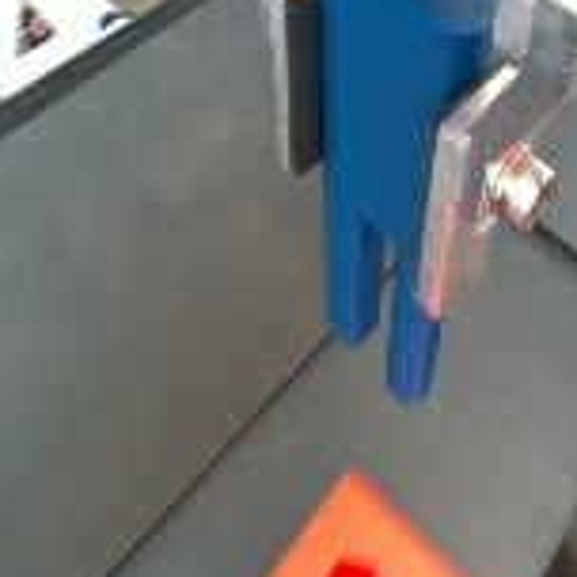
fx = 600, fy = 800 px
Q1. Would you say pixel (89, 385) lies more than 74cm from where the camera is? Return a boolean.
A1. False

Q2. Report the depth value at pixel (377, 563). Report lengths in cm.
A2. 33.9cm.

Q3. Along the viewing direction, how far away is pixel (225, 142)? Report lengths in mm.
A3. 439mm.

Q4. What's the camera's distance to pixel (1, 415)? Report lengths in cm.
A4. 36.5cm.

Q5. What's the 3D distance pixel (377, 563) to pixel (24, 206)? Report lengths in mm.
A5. 266mm.

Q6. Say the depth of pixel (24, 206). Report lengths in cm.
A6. 37.6cm.

